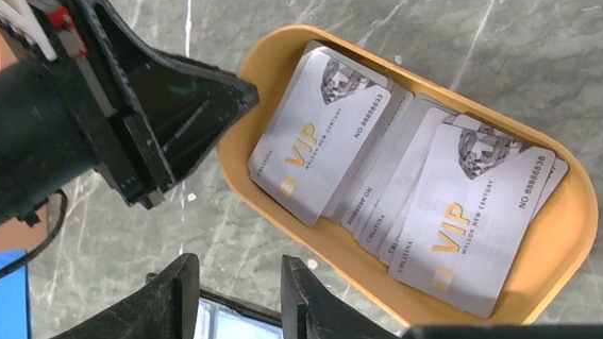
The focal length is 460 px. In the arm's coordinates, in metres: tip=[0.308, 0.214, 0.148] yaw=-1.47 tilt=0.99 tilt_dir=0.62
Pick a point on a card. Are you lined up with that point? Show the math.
Card: at (485, 172)
Where the gripper would land if lowered straight down: (390, 231)
Offset right in the image ≈ 0.047 m
Offset up in the image ≈ 0.032 m
Image right, in the arm's axes = (cos(yaw), sin(yaw)) = (cos(-1.47), sin(-1.47)) = (0.101, -0.995)
Image up, in the arm's axes = (-sin(yaw), cos(yaw)) = (0.995, 0.101)
Move = offset right × image right + offset up × image up = 0.047 × (0.101, -0.995) + 0.032 × (0.995, 0.101) = (0.037, -0.044) m
Target = tip + move = (0.308, 0.214) + (0.037, -0.044) = (0.345, 0.170) m
Length of the move = √(0.037² + (-0.044)²) = 0.057 m
Lined up (within 0.02 m)? 0.057 ≥ 0.02, so no
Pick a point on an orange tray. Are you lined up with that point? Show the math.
Orange tray: at (559, 236)
Where the gripper would land if lowered straight down: (390, 231)
Offset right in the image ≈ 0.079 m
Offset up in the image ≈ 0.003 m
Image right, in the arm's axes = (cos(yaw), sin(yaw)) = (cos(-1.47), sin(-1.47)) = (0.101, -0.995)
Image up, in the arm's axes = (-sin(yaw), cos(yaw)) = (0.995, 0.101)
Move = offset right × image right + offset up × image up = 0.079 × (0.101, -0.995) + 0.003 × (0.995, 0.101) = (0.011, -0.078) m
Target = tip + move = (0.308, 0.214) + (0.011, -0.078) = (0.319, 0.136) m
Length of the move = √(0.011² + (-0.078)²) = 0.079 m
Lined up (within 0.02 m)? 0.079 ≥ 0.02, so no
